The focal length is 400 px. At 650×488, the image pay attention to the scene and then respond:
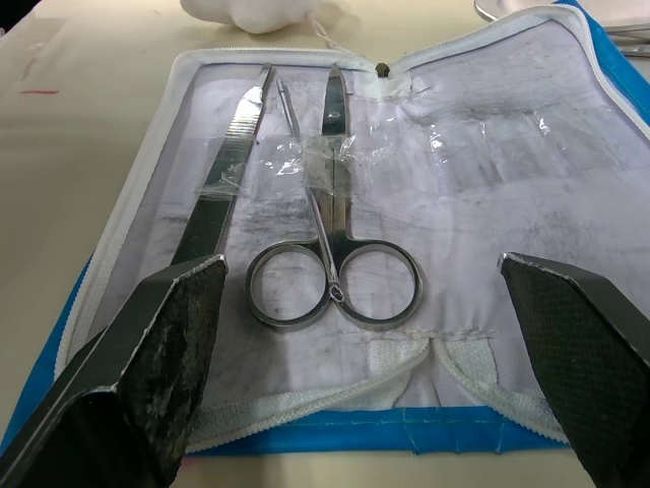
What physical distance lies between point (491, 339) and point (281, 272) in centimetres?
5.4

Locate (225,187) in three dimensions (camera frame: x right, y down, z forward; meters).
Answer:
(-0.031, -0.017, 0.125)

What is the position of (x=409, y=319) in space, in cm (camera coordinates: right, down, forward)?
(2.1, 1.9, 9.8)

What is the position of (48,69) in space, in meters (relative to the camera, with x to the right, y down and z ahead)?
(-0.141, -0.087, 0.201)

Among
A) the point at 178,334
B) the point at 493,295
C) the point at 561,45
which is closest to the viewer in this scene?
the point at 178,334

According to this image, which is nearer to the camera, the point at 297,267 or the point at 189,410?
the point at 189,410

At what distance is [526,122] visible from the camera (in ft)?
0.454

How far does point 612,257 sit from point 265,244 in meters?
0.094

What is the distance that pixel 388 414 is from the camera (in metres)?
0.083

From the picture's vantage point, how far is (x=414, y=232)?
0.115 metres

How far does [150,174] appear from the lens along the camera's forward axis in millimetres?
124

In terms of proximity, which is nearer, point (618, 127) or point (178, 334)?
point (178, 334)

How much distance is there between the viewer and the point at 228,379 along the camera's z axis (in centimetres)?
8.8

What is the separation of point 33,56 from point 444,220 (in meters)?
0.229

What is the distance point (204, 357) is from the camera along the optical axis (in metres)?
0.081

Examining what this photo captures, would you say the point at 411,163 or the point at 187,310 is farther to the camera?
the point at 411,163

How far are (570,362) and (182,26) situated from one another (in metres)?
0.251

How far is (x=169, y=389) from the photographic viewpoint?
0.066 m

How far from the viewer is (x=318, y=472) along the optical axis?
0.079 m

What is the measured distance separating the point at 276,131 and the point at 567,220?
0.317 feet

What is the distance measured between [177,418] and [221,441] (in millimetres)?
16

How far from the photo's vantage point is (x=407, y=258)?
10.7cm

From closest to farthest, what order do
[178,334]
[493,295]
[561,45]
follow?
[178,334] → [493,295] → [561,45]
